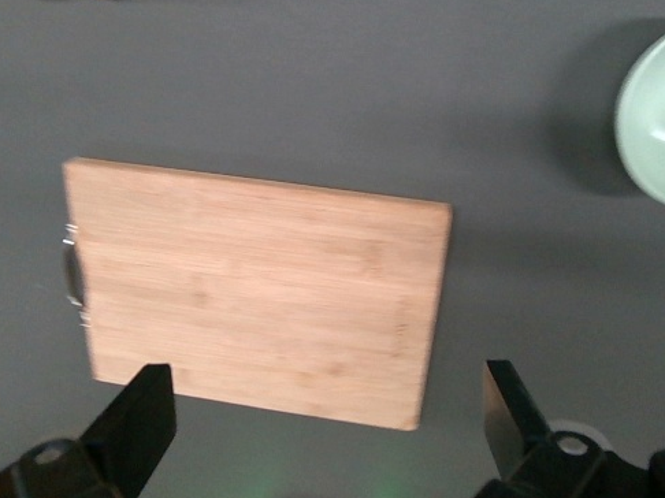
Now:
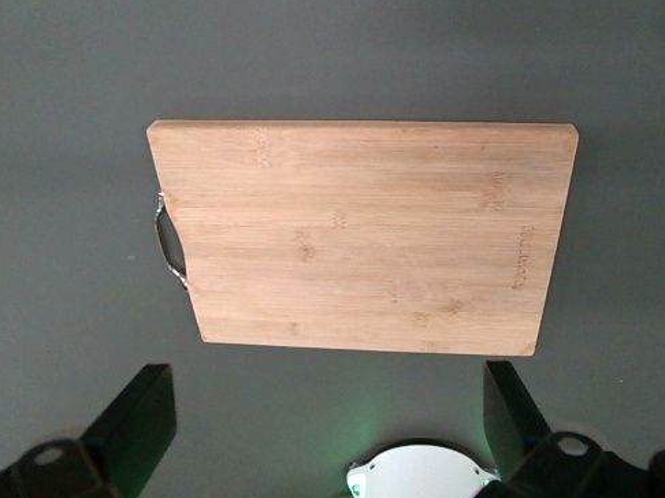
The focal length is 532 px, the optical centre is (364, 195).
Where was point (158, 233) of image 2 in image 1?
[64, 263]
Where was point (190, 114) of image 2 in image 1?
[108, 155]
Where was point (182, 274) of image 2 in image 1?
[82, 306]
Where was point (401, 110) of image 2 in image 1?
[295, 173]
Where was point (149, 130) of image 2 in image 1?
[66, 165]
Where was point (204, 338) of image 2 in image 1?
[96, 376]
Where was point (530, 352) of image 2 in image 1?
[409, 426]
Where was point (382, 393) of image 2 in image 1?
[268, 456]
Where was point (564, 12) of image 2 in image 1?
[437, 104]
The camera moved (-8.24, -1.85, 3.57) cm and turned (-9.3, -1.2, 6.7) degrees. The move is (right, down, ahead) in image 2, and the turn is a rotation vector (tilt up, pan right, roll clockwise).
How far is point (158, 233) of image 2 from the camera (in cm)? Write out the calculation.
Match in image 1: (64, 263)
Lens distortion: small
Without the rotation = (64, 263) rotated by (9.3, 1.2, -6.7) degrees = (87, 209)
Disparity in x = 87 − 158 = -71 px
Pixels from centre = 87 − 364 = -277 px
Depth = (focal length × move right − pixels from centre × move ahead) / disparity = (532 × (-8.24) − (-277) × 3.57) / (-71) = (-4383.68 − (-988.89)) / (-71) = -3394.79 / (-71) = 47.8 cm
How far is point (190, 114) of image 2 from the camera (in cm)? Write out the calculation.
Match in image 1: (108, 155)
Lens distortion: small
Without the rotation = (108, 155) rotated by (9.3, 1.2, -6.7) degrees = (108, 98)
Disparity in x = 108 − 190 = -82 px
Pixels from centre = 108 − 364 = -256 px
Depth = (focal length × move right − pixels from centre × move ahead) / disparity = (532 × (-8.24) − (-256) × 3.57) / (-82) = (-4383.68 − (-913.92)) / (-82) = -3469.76 / (-82) = 42.3 cm
